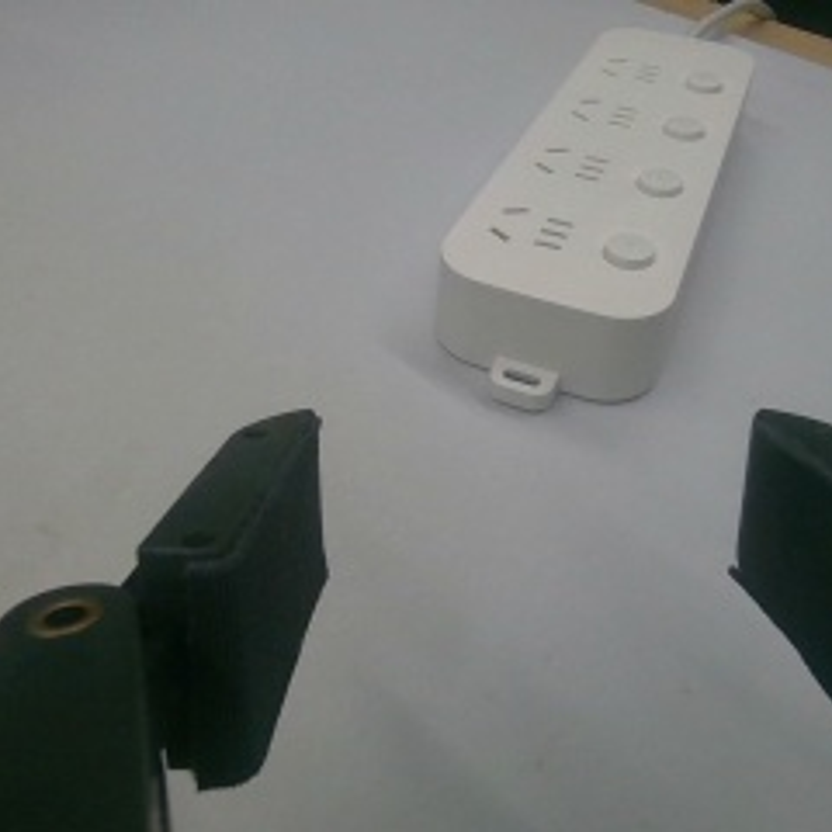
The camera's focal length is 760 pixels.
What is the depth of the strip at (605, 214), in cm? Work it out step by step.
Actual span ≈ 6.5 cm
Edge pixels: (491, 179), (693, 242)
Span in the image = √((693 - 491)² + (242 - 179)²) = 212 px
Distance from the camera = focal length × actual span / span in the image = 760 × 6.5 / 212 = 23.3 cm
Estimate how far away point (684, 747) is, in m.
0.149
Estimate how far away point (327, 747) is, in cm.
14.6
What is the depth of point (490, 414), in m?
0.211
